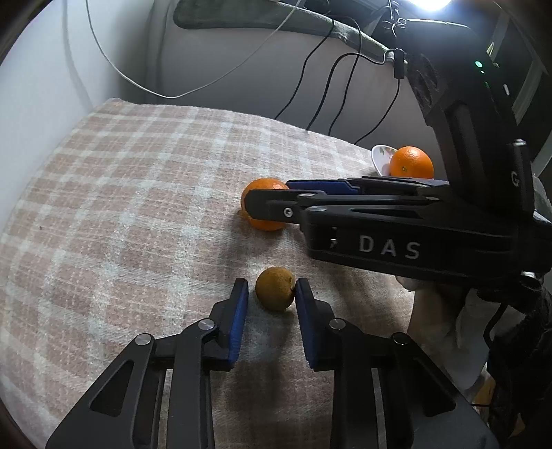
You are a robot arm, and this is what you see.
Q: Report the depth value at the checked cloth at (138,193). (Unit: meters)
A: 0.142 meters.
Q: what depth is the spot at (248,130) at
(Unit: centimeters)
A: 23.5 centimeters.
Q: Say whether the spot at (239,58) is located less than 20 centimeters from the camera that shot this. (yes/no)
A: No.
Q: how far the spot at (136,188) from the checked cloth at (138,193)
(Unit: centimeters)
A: 0.7 centimeters.
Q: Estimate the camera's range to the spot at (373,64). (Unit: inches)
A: 11.5 inches.
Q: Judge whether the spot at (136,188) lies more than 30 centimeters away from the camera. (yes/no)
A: No.
